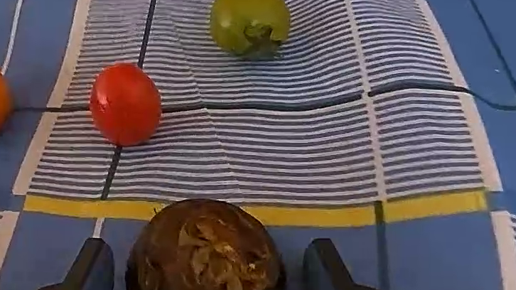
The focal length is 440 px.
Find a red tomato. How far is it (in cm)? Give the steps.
Pixel: (124, 97)
Edges: (125, 63), (125, 146)
Span in pixels = 146 - 63 = 83 px
Physical span: about 2.9 cm
Depth = focal length * physical span / span in pixels = 440 * 2.9 / 83 = 15.4 cm
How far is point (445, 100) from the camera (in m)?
0.149
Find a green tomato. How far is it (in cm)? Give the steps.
Pixel: (250, 20)
Edges: (210, 19), (289, 19)
Span in pixels = 289 - 210 = 79 px
Physical span: about 3.2 cm
Depth = focal length * physical span / span in pixels = 440 * 3.2 / 79 = 17.8 cm
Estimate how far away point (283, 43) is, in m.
0.172
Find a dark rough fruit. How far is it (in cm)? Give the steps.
Pixel: (207, 267)
Edges: (130, 255), (284, 286)
Span in pixels = sqrt((284 - 130)^2 + (286 - 255)^2) = 157 px
Physical span: about 4.2 cm
Depth = focal length * physical span / span in pixels = 440 * 4.2 / 157 = 11.8 cm
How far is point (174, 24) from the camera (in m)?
0.195
